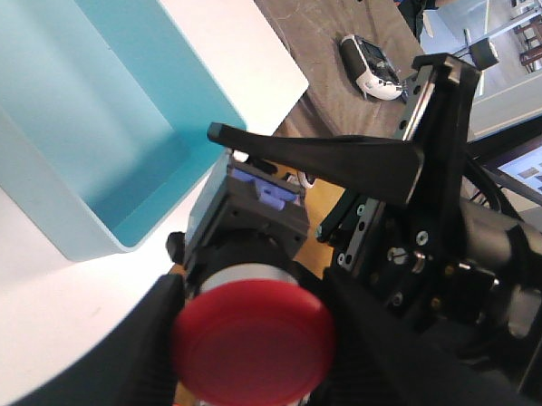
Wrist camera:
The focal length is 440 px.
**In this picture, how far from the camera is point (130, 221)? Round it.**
Roughly 48 centimetres from the viewpoint.

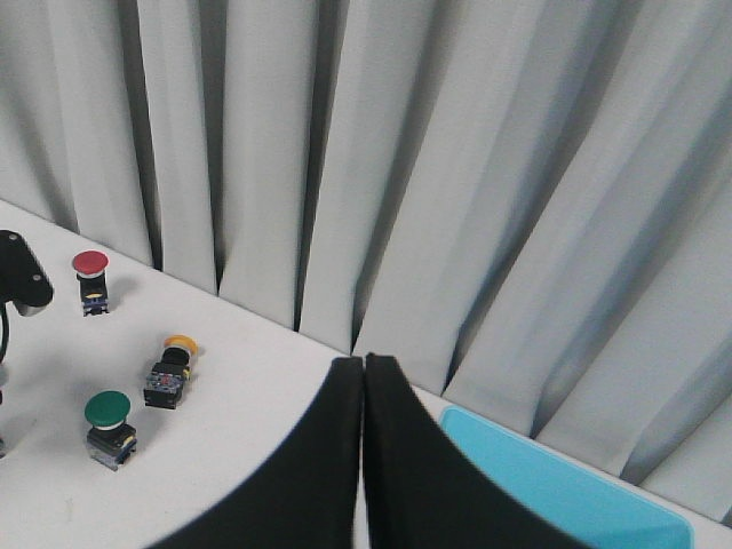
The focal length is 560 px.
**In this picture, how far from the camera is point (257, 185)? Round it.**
Roughly 61 centimetres from the viewpoint.

